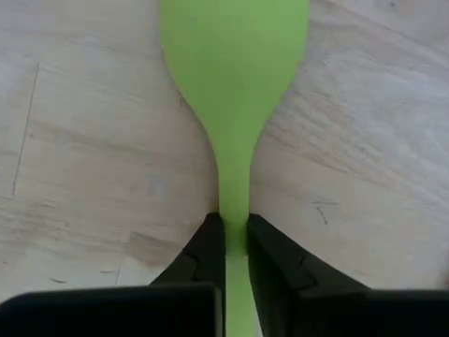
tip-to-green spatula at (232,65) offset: 0.3 cm to the left, then 5.4 cm up, then 0.0 cm forward.
